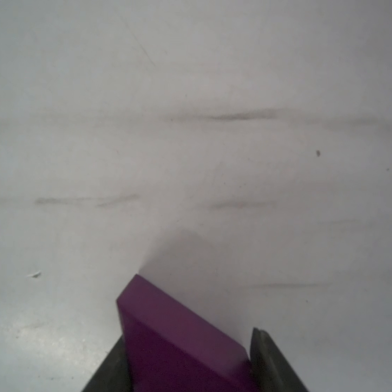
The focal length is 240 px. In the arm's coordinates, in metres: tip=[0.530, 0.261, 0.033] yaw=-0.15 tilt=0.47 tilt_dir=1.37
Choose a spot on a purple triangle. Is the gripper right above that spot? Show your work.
Purple triangle: pixel (176, 361)
Going straight down, the gripper lands at: (199, 345)
Gap right in the picture: about -0.008 m
Gap up in the picture: about 0.005 m (measured parallel to the ground, though from here the point appears below the landing spot)
Picture right, in the arm's axes = (cos(yaw), sin(yaw)) = (cos(-0.15), sin(-0.15)) = (0.989, -0.149)
Picture up, in the arm's axes = (-sin(yaw), cos(yaw)) = (0.149, 0.989)
Move = gap right * picture right + gap up * picture up = -0.008 * (0.989, -0.149) + 0.005 * (0.149, 0.989) = (-0.007, 0.006) m
Goal = tip + move = (0.530, 0.261) + (-0.007, 0.006) = (0.523, 0.267) m
Distance to move = sqrt((-0.007)^2 + 0.006^2) = 0.009 m
Lined up (within 0.02 m)? 0.009 < 0.02, so yes
